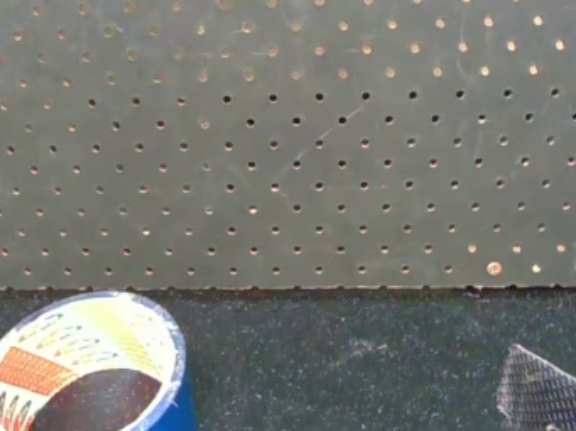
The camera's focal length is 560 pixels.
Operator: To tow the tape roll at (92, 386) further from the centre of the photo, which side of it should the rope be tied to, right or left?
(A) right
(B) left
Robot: B
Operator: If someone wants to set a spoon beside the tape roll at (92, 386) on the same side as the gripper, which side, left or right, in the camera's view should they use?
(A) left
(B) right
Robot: B
